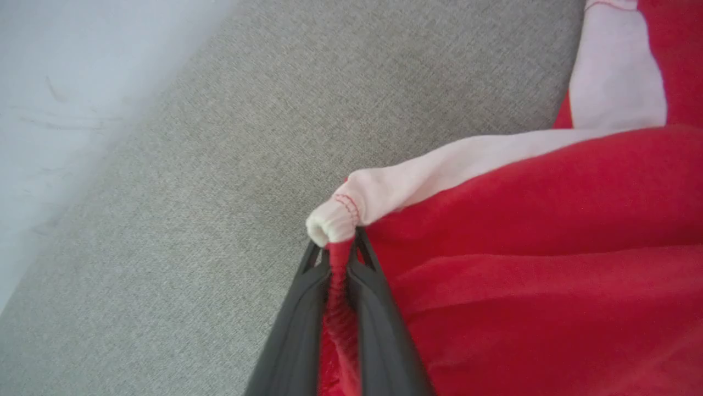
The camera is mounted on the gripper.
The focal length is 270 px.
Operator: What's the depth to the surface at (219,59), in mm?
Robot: about 205 mm
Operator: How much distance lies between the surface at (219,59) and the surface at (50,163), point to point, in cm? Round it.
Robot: about 26 cm
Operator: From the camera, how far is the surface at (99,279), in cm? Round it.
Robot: about 19 cm
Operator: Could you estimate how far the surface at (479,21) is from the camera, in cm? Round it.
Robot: about 16 cm
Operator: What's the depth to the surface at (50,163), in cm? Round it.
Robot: about 28 cm
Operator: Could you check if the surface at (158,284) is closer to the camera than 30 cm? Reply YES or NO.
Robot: YES
